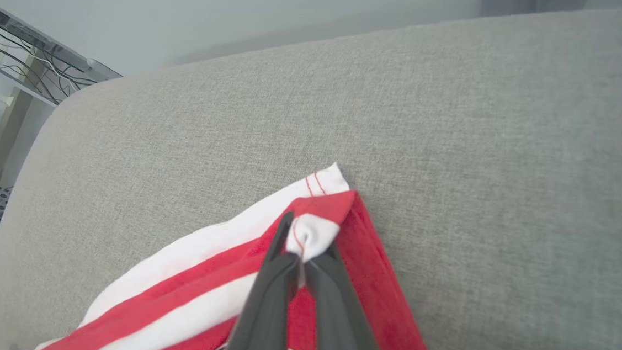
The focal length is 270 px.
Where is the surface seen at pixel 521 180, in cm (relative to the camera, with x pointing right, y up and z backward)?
(7.8, -0.2, -10.2)

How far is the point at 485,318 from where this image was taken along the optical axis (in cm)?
8.9

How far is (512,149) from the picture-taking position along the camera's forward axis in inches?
4.25

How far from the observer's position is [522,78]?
0.119m

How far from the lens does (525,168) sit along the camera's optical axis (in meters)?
0.103

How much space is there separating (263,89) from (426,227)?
14.3 centimetres

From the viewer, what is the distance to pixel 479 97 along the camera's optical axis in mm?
124

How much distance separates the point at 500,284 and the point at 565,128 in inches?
2.47

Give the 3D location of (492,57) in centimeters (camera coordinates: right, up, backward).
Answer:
(8.4, 5.4, -13.1)

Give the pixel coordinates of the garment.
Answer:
(184, 300)

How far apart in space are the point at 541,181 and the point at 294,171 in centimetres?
10.8

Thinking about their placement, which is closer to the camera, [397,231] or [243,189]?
[397,231]

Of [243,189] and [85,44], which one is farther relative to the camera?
[85,44]

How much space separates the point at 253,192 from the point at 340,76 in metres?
0.088

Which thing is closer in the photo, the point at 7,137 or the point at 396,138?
the point at 396,138

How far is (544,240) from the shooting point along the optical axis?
0.299 ft

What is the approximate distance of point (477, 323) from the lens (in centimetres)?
9.0

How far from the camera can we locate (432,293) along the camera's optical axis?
99 millimetres
